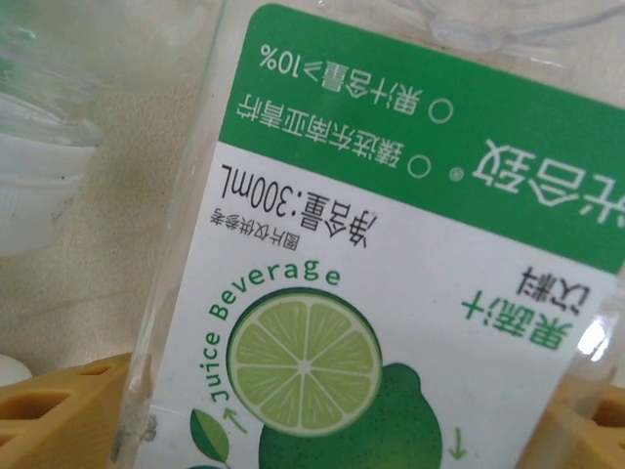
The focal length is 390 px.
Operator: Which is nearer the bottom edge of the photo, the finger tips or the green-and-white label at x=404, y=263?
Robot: the finger tips
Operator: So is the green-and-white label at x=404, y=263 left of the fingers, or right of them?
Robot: right
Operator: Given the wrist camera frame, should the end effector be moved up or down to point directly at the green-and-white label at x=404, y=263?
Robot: up
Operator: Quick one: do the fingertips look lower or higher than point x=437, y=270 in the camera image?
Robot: lower
